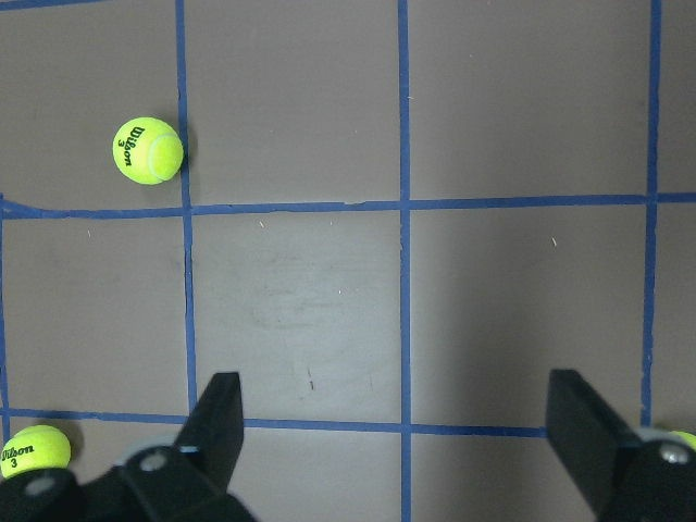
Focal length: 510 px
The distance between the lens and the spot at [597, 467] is 11.3 cm.
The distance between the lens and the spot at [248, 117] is 53.9 cm.
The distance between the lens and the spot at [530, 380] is 51.9 cm.
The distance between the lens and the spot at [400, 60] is 51.5 cm.
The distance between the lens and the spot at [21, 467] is 53.5 cm.
